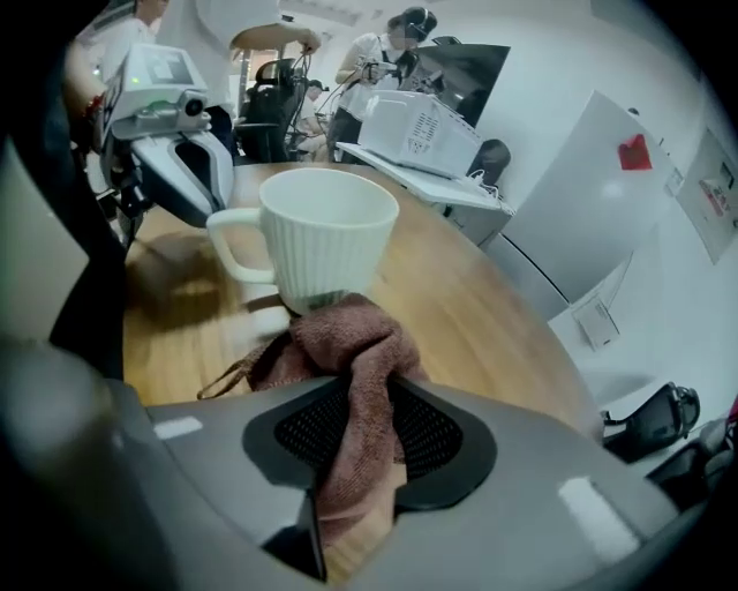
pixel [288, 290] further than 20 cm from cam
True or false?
false

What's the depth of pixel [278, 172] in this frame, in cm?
33.4 cm.

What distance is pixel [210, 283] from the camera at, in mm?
Maybe 135 mm.

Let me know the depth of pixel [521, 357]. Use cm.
That's 19.3 cm.

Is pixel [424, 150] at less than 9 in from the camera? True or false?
false

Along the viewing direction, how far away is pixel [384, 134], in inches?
19.9 in from the camera.

